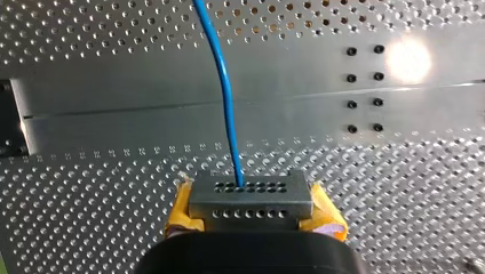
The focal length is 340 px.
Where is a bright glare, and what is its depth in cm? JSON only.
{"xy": [407, 59], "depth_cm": 39.5}
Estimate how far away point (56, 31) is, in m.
0.42
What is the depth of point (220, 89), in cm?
42.6
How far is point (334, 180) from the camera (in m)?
0.44
